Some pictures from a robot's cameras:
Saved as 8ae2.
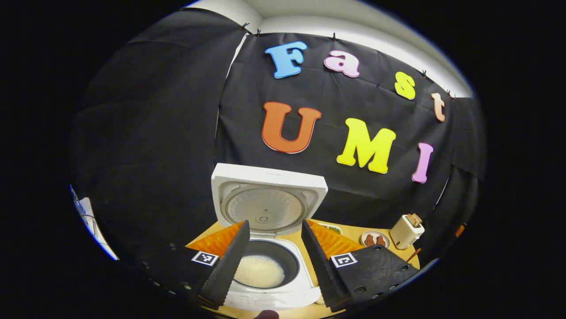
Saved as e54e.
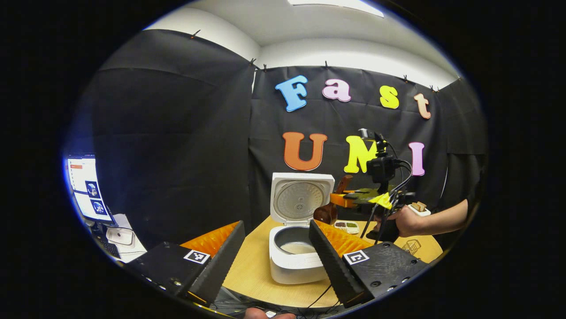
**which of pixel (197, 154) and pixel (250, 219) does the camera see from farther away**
Pixel (250, 219), it's more distant.

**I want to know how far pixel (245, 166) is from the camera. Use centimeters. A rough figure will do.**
The depth is 101 cm.

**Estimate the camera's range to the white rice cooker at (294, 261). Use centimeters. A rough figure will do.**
Approximately 26 cm.

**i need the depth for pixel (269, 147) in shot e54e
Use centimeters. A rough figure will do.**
100 cm or so.

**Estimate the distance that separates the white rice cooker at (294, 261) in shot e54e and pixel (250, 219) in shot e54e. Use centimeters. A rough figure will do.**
90 cm or so.

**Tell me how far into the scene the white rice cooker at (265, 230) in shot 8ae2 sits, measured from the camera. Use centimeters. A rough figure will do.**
About 33 cm.

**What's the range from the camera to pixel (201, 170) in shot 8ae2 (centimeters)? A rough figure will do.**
72 cm.

